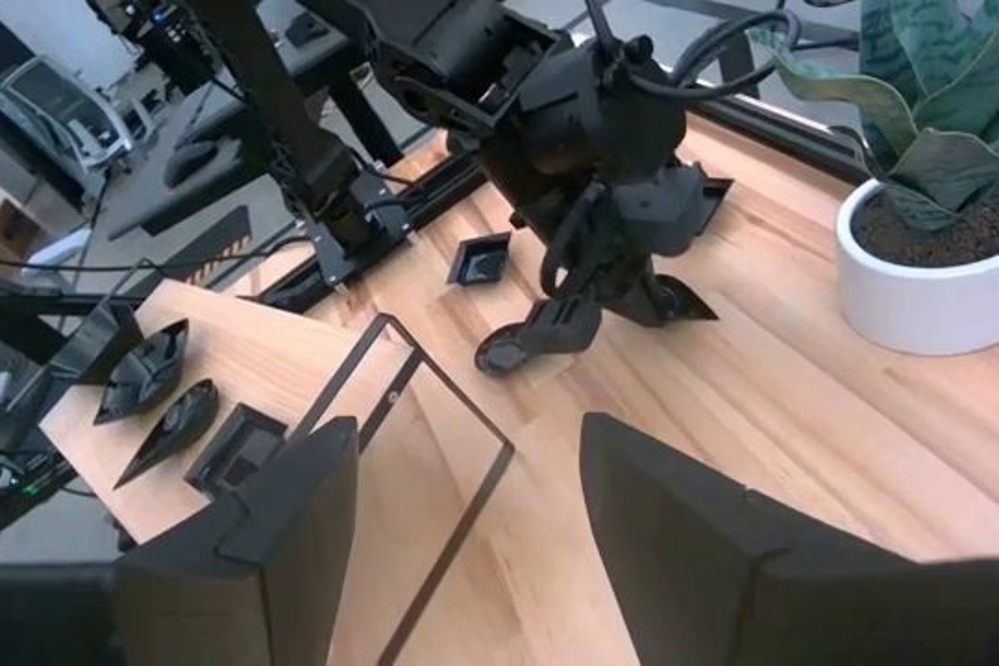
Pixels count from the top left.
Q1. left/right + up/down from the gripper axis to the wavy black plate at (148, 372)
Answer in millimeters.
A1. left 232, then down 144

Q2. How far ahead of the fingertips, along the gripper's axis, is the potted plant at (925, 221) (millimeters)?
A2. 233

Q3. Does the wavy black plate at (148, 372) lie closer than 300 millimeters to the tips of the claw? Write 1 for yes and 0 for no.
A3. 0

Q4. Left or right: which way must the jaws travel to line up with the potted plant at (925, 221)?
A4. right

